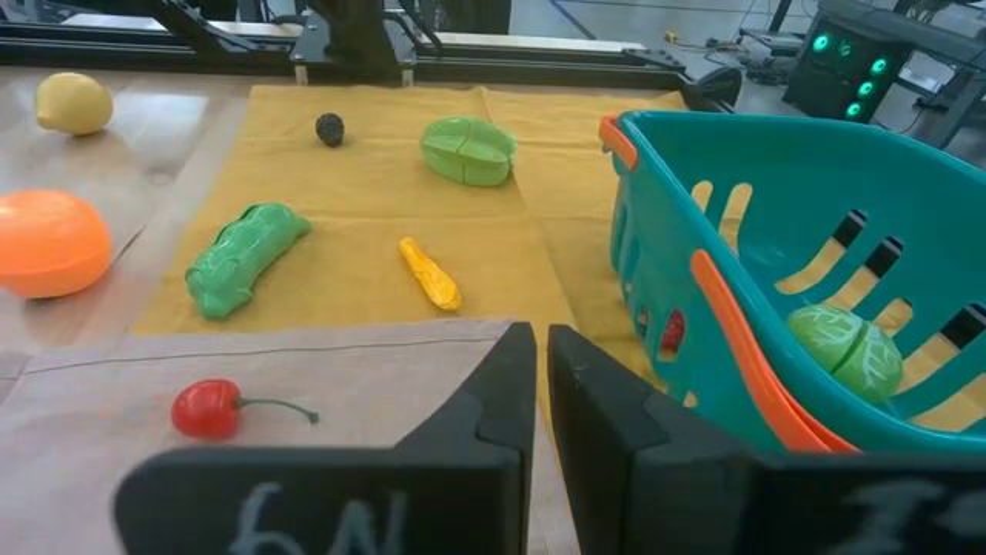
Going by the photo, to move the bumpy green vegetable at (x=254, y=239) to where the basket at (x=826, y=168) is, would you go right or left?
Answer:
right
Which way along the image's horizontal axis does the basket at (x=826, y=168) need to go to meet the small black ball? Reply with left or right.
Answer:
left
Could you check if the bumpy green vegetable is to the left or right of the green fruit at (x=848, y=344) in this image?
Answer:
left
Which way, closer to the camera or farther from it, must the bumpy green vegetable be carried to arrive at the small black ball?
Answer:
farther
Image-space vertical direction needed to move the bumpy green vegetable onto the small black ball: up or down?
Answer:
up
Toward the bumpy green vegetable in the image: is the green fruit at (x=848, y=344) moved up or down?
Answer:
up
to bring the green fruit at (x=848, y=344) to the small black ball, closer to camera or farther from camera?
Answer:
farther
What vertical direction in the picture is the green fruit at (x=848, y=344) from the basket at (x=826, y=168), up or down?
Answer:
down
